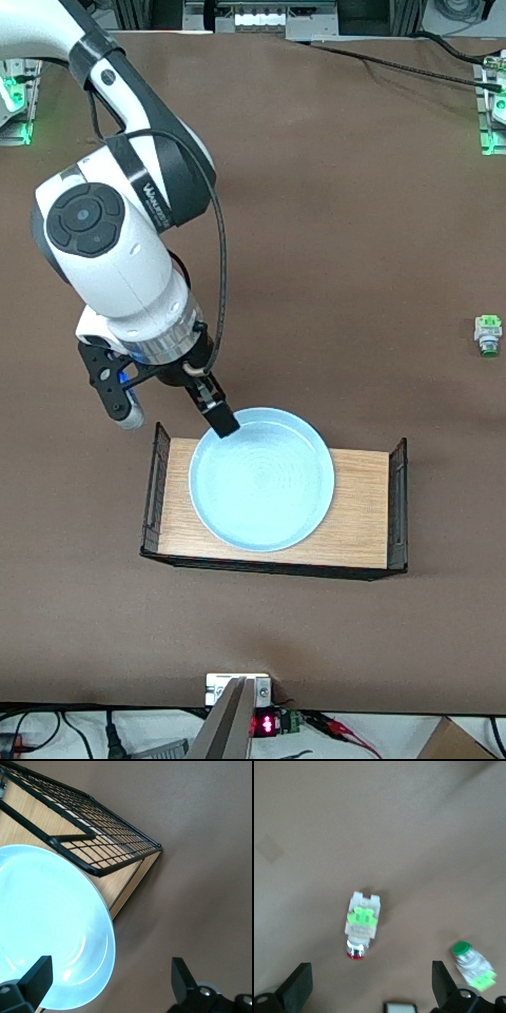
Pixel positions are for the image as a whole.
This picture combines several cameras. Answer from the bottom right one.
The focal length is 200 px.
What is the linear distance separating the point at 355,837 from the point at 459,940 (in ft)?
0.657

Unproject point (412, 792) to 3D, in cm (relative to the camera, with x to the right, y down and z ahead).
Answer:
(4.0, -11.5, 24.8)

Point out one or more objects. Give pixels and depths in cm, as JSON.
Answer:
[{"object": "red button", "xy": [359, 924], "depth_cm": 24.6}]

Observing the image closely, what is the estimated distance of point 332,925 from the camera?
272 millimetres

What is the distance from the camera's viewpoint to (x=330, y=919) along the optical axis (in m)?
0.271

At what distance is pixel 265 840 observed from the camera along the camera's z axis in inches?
9.87

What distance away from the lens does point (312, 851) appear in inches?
10.04

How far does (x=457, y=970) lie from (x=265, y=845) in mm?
309

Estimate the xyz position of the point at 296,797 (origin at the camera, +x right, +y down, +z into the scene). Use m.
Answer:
(-0.099, -0.105, 0.244)

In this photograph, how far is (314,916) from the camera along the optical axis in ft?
0.884

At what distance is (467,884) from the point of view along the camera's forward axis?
270 millimetres

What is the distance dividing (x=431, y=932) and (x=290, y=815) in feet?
0.768

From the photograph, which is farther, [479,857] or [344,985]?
[344,985]

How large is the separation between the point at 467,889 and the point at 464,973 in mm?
113

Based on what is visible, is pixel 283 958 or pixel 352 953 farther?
pixel 283 958

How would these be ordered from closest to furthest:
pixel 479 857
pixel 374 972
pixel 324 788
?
pixel 324 788 → pixel 479 857 → pixel 374 972

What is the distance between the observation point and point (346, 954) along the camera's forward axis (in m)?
0.280

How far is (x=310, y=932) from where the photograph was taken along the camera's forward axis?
27.3cm
